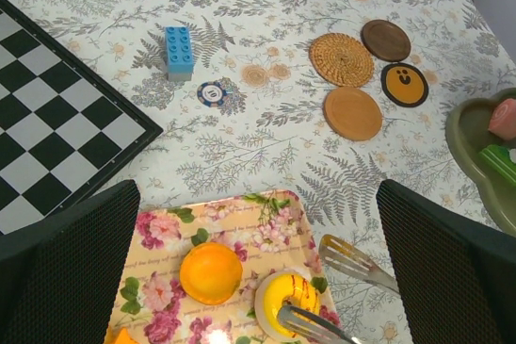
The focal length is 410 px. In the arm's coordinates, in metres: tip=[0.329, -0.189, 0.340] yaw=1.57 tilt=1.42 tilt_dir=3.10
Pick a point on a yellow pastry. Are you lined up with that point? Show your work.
Yellow pastry: pixel (284, 288)
Spot straight below the gripper: (188, 307)
Gap right in the picture ≈ 0.094 m
Gap up in the picture ≈ 0.018 m
Picture right, in the arm's axes = (cos(yaw), sin(yaw)) = (cos(1.57), sin(1.57)) = (0.001, 1.000)
Picture up, in the arm's axes = (-sin(yaw), cos(yaw)) = (-1.000, 0.001)
Move = gap right · picture right + gap up · picture up = 0.094 · (0.001, 1.000) + 0.018 · (-1.000, 0.001) = (-0.018, 0.094) m
Goal = tip + move = (0.329, -0.189) + (-0.018, 0.094) = (0.311, -0.095) m
Length of the move = √((-0.018)² + 0.094²) = 0.096 m
Lined up (within 0.02 m)? 0.096 ≥ 0.02, so no
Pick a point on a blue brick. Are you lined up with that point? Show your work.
Blue brick: pixel (179, 40)
Spot straight below the gripper: (188, 307)
Gap right in the picture ≈ -0.048 m
Gap up in the picture ≈ 0.324 m
Picture right, in the arm's axes = (cos(yaw), sin(yaw)) = (cos(1.57), sin(1.57)) = (0.001, 1.000)
Picture up, in the arm's axes = (-sin(yaw), cos(yaw)) = (-1.000, 0.001)
Move = gap right · picture right + gap up · picture up = -0.048 · (0.001, 1.000) + 0.324 · (-1.000, 0.001) = (-0.324, -0.048) m
Goal = tip + move = (0.329, -0.189) + (-0.324, -0.048) = (0.005, -0.237) m
Length of the move = √((-0.324)² + (-0.048)²) = 0.328 m
Lined up (within 0.02 m)? 0.328 ≥ 0.02, so no
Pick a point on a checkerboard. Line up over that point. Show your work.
Checkerboard: pixel (1, 131)
Spot straight below the gripper: (188, 307)
Gap right in the picture ≈ -0.224 m
Gap up in the picture ≈ 0.171 m
Picture right, in the arm's axes = (cos(yaw), sin(yaw)) = (cos(1.57), sin(1.57)) = (0.001, 1.000)
Picture up, in the arm's axes = (-sin(yaw), cos(yaw)) = (-1.000, 0.001)
Move = gap right · picture right + gap up · picture up = -0.224 · (0.001, 1.000) + 0.171 · (-1.000, 0.001) = (-0.171, -0.224) m
Goal = tip + move = (0.329, -0.189) + (-0.171, -0.224) = (0.158, -0.413) m
Length of the move = √((-0.171)² + (-0.224)²) = 0.282 m
Lined up already (within 0.02 m)? 0.282 ≥ 0.02, so no
